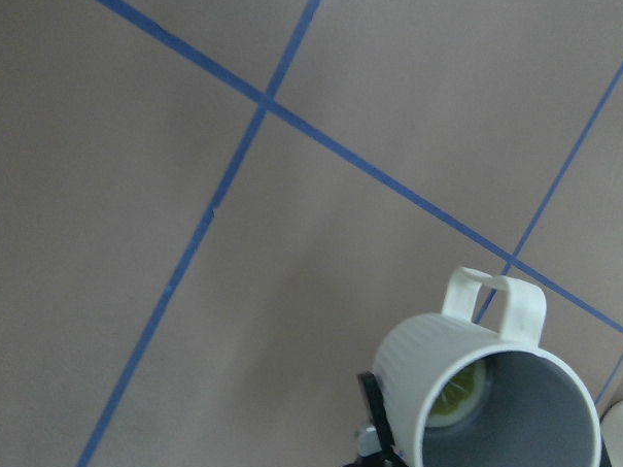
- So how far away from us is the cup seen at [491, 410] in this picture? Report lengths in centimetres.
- Approximately 28 cm.
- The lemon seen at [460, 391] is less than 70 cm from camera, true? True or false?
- True.
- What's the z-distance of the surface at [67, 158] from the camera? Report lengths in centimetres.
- Approximately 37 cm.
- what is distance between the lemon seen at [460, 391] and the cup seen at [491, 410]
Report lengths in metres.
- Approximately 0.02 m.
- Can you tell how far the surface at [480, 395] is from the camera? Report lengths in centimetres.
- Approximately 29 cm.
